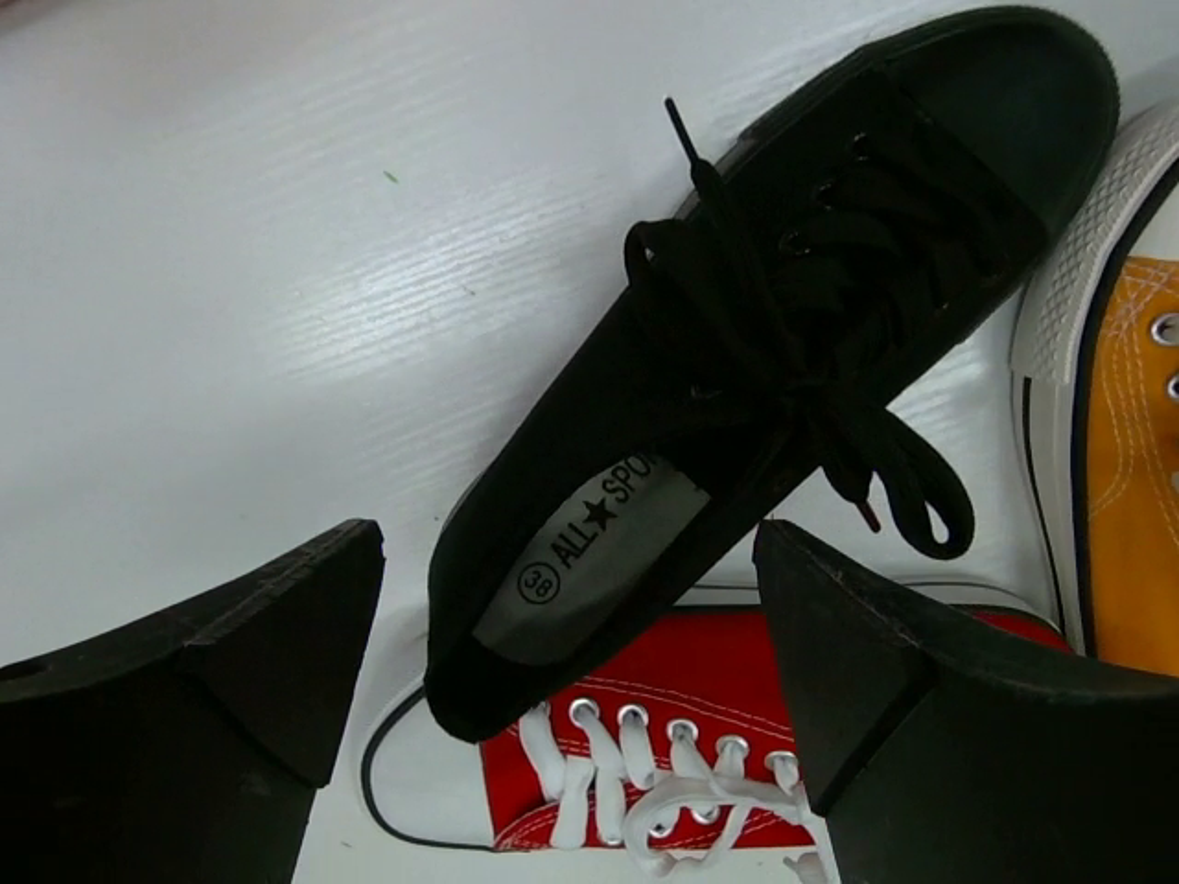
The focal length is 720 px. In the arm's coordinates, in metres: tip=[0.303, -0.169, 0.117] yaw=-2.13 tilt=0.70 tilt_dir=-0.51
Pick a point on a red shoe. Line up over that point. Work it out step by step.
Red shoe: pixel (737, 737)
Where the gripper would land: (578, 482)
Error right in the image ≈ 0.047 m
Error up in the image ≈ -0.081 m
Image right, in the arm's axes = (cos(yaw), sin(yaw)) = (cos(-2.13), sin(-2.13)) = (-0.531, -0.848)
Image up, in the arm's axes = (-sin(yaw), cos(yaw)) = (0.848, -0.531)
Move = error right × image right + error up × image up = 0.047 × (-0.531, -0.848) + (-0.081) × (0.848, -0.531) = (-0.094, 0.003) m
New position = tip + move = (0.303, -0.169) + (-0.094, 0.003) = (0.209, -0.166) m
Distance to move = √((-0.094)² + 0.003²) = 0.094 m
Already lined up (within 0.02 m)? 0.094 ≥ 0.02, so no
